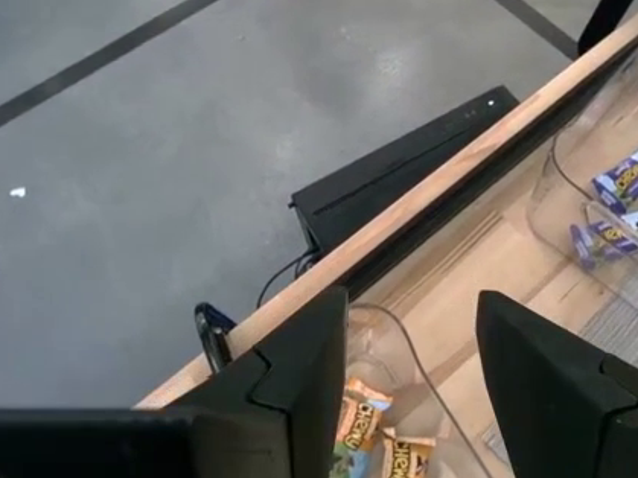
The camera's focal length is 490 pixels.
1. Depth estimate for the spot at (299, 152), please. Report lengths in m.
~1.551 metres
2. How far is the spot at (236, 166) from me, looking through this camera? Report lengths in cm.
~155.4 centimetres
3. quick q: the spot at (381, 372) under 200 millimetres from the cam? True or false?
False
